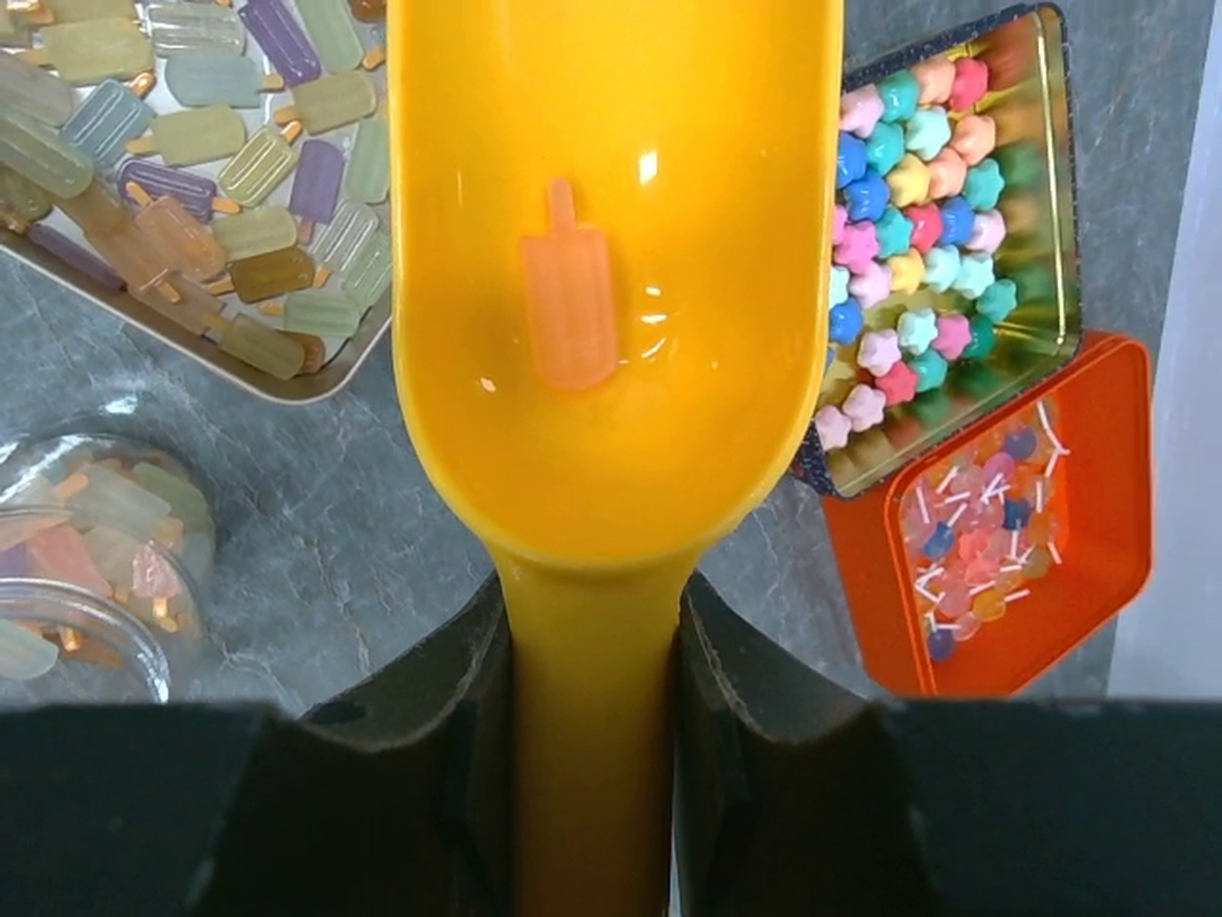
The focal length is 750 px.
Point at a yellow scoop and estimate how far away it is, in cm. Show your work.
Location: (655, 132)
Edges: (421, 458), (789, 458)
Size in the image = 789 - 421 = 368 px
Real size ≈ 5.0 cm
Distance from the camera = focal length * real size / size in the image = 750 * 5.0 / 368 = 10.2 cm
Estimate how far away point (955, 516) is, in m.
0.443
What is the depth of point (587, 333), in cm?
11.2
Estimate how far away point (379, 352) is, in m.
0.293
